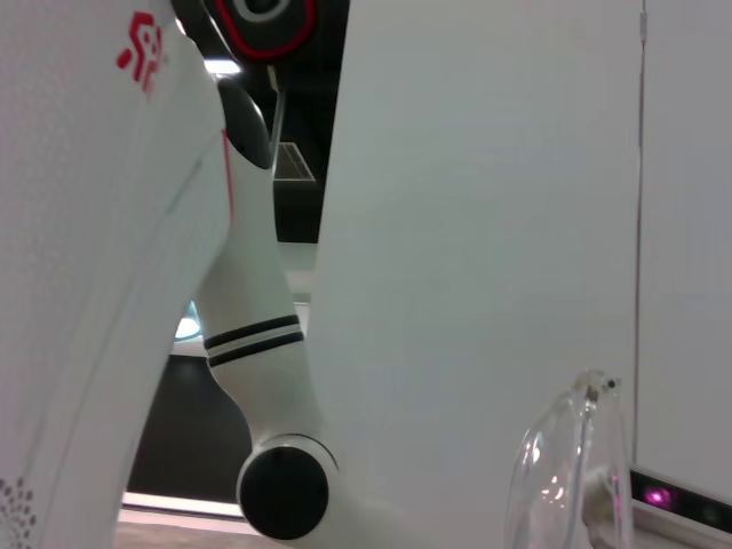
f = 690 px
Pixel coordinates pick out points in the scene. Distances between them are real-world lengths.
Between the spot at pixel (434, 345) and the spot at pixel (345, 317), how far is it? Round it.
The real-world distance between the spot at pixel (345, 317) and the spot at pixel (434, 345) is approximately 11 cm.

The spot at pixel (695, 279) — depth? Round it.
From where the picture was taken, the spot at pixel (695, 279) is about 77 cm away.

Compare the depth of the spot at pixel (434, 345) and the spot at pixel (134, 262); which is closer to the camera?
Comparing the spot at pixel (434, 345) and the spot at pixel (134, 262), the smaller distance from the camera belongs to the spot at pixel (134, 262).

